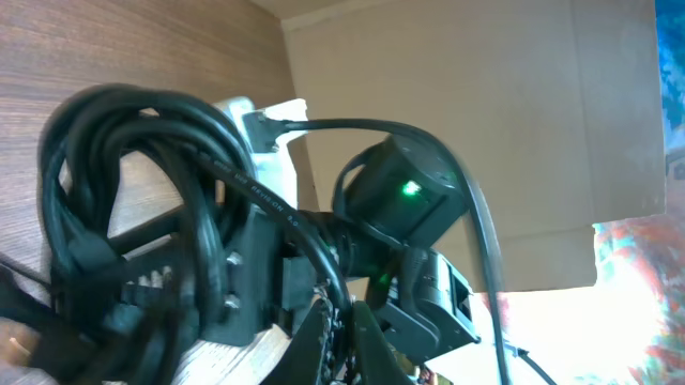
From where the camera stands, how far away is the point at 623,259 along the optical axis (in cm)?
217.7

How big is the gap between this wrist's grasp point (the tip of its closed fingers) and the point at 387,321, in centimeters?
14.9

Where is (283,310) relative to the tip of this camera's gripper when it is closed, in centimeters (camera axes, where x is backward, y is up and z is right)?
(-8.4, -2.7, -3.0)

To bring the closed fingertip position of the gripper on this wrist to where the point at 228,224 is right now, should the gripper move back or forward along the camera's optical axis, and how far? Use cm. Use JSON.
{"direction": "forward", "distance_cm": 6.1}

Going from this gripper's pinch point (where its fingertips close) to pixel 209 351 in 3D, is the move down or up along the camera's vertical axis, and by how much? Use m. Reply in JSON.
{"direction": "down", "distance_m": 0.191}

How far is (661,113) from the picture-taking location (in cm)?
71.8

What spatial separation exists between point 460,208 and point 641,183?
79.1cm

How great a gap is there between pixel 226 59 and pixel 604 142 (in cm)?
80.8

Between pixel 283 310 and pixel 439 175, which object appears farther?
pixel 439 175

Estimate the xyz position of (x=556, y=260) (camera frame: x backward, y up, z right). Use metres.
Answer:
(-0.835, -0.162, 0.516)

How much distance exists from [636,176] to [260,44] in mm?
877

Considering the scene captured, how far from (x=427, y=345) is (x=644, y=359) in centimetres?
293.5

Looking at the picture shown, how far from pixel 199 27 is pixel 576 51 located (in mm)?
752

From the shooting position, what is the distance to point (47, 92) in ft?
1.093

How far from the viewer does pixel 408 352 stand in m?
0.249

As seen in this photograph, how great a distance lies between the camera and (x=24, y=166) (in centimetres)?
30.6

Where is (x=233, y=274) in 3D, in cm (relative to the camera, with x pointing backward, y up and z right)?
(-15.9, -3.7, -5.0)

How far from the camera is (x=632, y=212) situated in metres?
0.773

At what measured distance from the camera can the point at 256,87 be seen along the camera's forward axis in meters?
0.714

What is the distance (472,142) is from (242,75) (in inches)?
20.99

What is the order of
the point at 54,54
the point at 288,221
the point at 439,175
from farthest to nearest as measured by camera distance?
1. the point at 54,54
2. the point at 439,175
3. the point at 288,221

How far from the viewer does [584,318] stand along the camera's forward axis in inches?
89.96

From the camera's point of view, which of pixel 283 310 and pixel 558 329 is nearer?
pixel 283 310

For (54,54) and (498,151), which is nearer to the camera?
(54,54)

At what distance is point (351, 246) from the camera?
0.241 m

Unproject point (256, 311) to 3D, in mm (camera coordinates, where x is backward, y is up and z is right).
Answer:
(-167, -57, -42)

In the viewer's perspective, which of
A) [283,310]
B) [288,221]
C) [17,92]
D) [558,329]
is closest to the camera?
[288,221]
